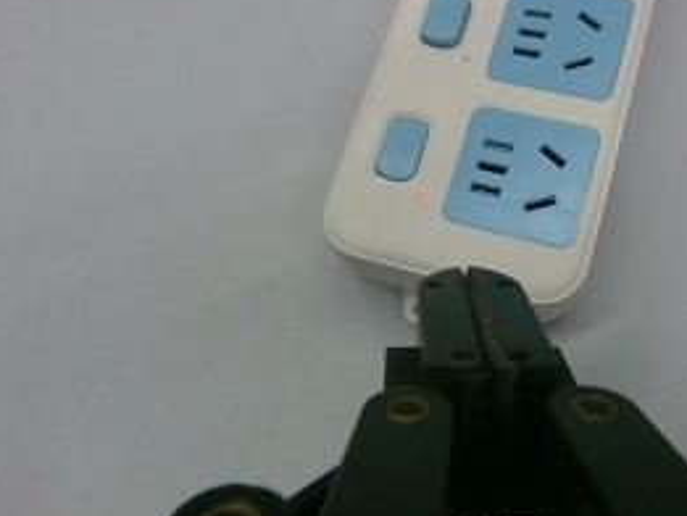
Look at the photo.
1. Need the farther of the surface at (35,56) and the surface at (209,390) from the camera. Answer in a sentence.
That would be the surface at (35,56).
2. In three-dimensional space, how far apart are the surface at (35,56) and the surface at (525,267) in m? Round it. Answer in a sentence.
It comes to 0.21 metres.
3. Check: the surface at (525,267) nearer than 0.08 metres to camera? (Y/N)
N
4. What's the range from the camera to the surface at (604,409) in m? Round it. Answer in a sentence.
The surface at (604,409) sits about 0.07 metres away.
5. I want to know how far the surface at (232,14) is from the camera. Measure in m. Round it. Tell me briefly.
0.22 metres or so.
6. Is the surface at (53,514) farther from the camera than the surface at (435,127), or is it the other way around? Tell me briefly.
Looks like the surface at (53,514).
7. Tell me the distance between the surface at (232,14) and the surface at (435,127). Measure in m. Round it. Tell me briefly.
Roughly 0.11 metres.
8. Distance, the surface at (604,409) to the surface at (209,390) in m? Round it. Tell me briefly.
Around 0.14 metres.
